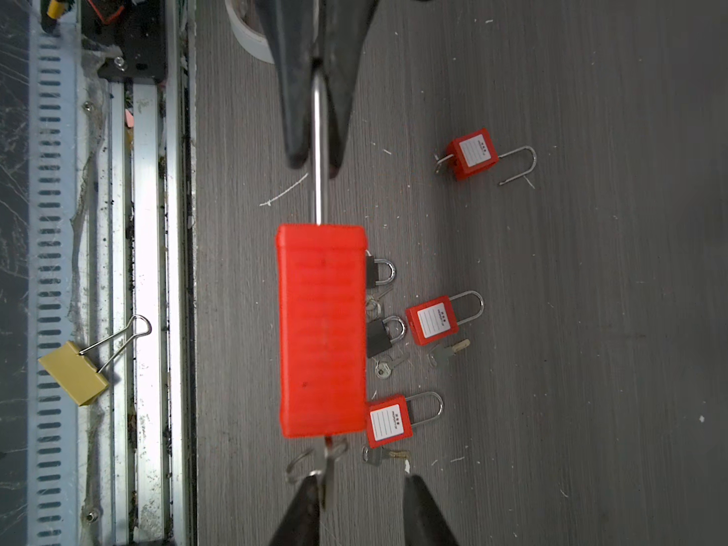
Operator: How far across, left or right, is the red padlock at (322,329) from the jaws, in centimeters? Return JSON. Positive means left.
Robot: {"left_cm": 0.9}
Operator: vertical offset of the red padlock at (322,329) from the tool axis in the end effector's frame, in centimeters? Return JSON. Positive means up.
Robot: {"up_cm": 4.7}
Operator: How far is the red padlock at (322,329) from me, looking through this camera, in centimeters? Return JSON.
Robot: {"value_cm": 7.7}
